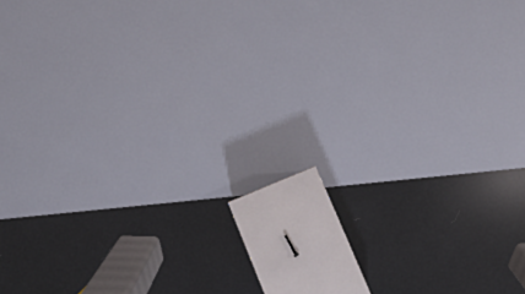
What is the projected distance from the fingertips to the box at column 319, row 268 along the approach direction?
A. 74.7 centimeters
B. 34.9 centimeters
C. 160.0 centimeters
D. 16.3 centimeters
D. 16.3 centimeters
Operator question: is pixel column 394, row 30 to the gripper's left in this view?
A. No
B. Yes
A. No
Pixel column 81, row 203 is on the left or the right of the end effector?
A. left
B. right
A. left
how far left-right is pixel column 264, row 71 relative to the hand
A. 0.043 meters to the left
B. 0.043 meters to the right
A. 0.043 meters to the left
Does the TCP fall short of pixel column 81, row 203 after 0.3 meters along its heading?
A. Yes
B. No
B. No
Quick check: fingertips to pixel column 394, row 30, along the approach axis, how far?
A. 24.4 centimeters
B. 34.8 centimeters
B. 34.8 centimeters
